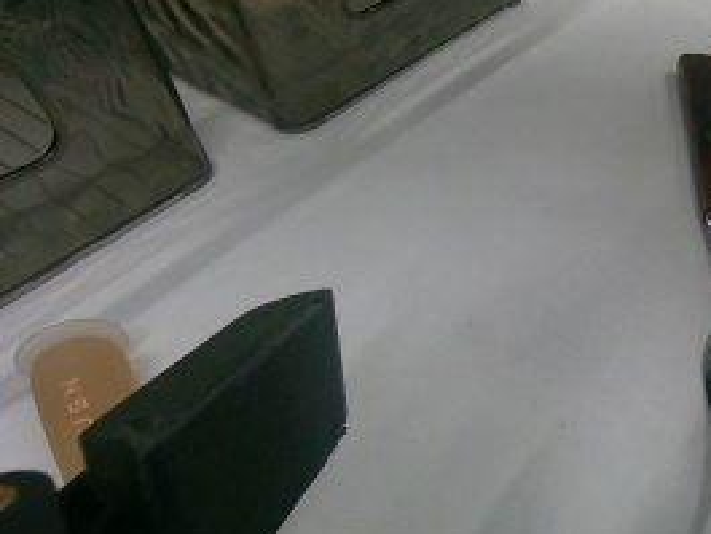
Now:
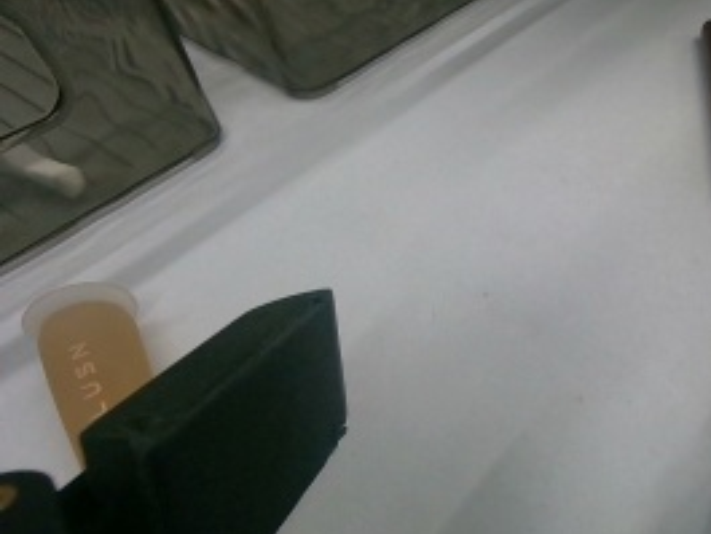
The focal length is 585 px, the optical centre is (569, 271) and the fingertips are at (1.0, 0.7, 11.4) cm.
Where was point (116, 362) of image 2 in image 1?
[108, 397]
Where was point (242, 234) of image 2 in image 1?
[232, 267]
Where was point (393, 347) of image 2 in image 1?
[381, 375]
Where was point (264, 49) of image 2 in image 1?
[253, 86]
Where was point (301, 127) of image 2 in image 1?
[290, 160]
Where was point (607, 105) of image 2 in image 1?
[587, 138]
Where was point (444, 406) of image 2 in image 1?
[431, 432]
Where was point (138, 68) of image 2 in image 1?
[130, 107]
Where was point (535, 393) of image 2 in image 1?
[518, 418]
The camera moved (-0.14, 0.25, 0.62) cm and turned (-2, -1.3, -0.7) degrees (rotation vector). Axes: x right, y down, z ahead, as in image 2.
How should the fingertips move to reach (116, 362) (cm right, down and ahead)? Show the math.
Same point in image 1: (108, 397)
Lens distortion: small
Without the rotation = (108, 397) rotated by (2, 1.3, 0.7) degrees = (131, 368)
Shift in x = 131 − 116 = 15 px
Pixels from centre = 131 − 569 = -438 px
Depth = (focal length × move right − pixels from centre × move ahead) ÷ shift = (585 × (-0.14) − (-438) × 0.62) ÷ 15 = (-81.9 − (-271.56)) ÷ 15 = 189.66 ÷ 15 = 12.6 cm
Right of the camera ≈ -9.9 cm
Down from the camera ≈ 2.0 cm
From the fingertips = (right, down, depth) − fingertips = (-9.9, 2.0, 12.6) − (1.0, 0.7, 11.4) = (-10.9, 1.3, 1.2) cm
Between the fingers? no
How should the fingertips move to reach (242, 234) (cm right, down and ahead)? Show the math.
Same point in image 1: (232, 267)
Lens distortion: small
Without the rotation = (232, 267) rotated by (2, 1.3, 0.7) degrees = (249, 243)
Shift in y = 243 − 234 = 9 px, too small to triangulate
Depth ≈ 17.0 cm
Right of the camera = (x − centre x) × depth ÷ focal length = (242 − 569) × 17.0 ÷ 585 = -9.5 cm
Down from the camera = (y − centre y) × depth ÷ focal length = (234 − 271) × 17.0 ÷ 585 = -1.1 cm
From the fingertips = (right, down, depth) − fingertips = (-9.5, -1.1, 17.0) − (1.0, 0.7, 11.4) = (-10.5, -1.8, 5.6) cm
Between the fingers? no
